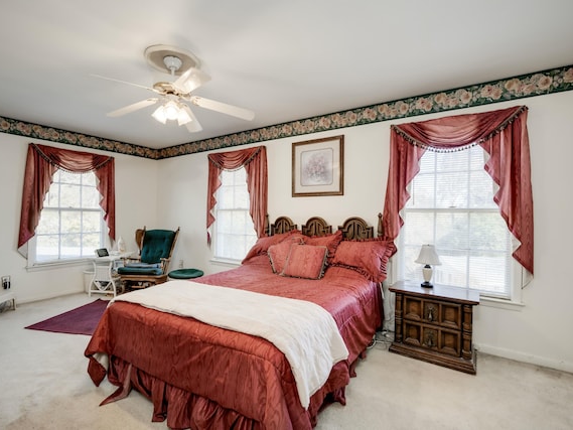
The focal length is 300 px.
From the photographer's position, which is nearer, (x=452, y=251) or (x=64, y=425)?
(x=64, y=425)

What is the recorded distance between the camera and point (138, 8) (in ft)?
5.94

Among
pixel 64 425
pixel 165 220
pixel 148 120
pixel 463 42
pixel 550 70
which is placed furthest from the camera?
pixel 165 220

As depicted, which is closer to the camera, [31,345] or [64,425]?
[64,425]

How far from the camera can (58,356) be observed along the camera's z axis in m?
2.67

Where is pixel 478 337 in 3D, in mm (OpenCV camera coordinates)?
(1852, 1186, 2995)

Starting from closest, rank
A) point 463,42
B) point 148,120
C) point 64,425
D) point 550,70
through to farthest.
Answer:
1. point 64,425
2. point 463,42
3. point 550,70
4. point 148,120

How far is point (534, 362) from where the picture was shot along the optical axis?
2.75 meters

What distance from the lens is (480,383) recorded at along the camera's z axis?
2426 millimetres

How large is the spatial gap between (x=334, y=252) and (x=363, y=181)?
91cm

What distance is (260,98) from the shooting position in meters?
3.25

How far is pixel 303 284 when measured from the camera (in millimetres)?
2834

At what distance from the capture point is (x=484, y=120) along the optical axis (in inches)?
114

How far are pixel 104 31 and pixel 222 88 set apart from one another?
3.62 ft

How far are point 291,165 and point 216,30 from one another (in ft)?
7.40

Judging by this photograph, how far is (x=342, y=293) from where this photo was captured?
2568 mm

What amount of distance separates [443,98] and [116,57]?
120 inches

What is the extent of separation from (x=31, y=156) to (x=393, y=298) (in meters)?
5.04

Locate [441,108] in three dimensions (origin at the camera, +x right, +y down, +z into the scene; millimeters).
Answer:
(1576, -1089, 3149)

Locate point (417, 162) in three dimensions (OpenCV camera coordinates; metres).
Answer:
(1.37, -0.55, 3.24)

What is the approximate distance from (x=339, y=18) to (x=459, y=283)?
2657 millimetres

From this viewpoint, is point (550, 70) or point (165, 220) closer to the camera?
point (550, 70)

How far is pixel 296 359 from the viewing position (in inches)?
64.3
